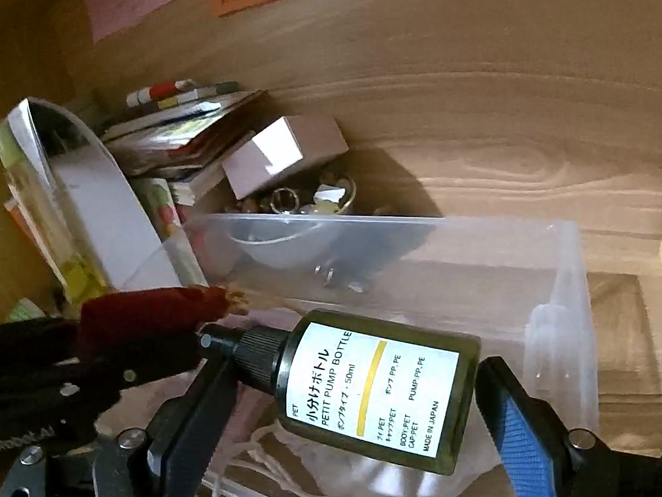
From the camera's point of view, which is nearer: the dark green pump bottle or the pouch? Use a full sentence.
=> Depth-wise, of the dark green pump bottle and the pouch, the nearer is the dark green pump bottle.
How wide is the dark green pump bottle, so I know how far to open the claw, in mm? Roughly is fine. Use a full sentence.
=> The estimated width of the dark green pump bottle is 37 mm.
